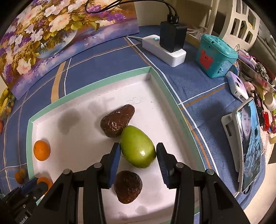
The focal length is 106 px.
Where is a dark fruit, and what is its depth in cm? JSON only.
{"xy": [117, 120], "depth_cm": 13.0}
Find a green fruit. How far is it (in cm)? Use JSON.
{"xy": [137, 146], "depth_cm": 10.3}
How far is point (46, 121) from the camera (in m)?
0.168
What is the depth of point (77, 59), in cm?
24.3
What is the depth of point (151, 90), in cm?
17.6
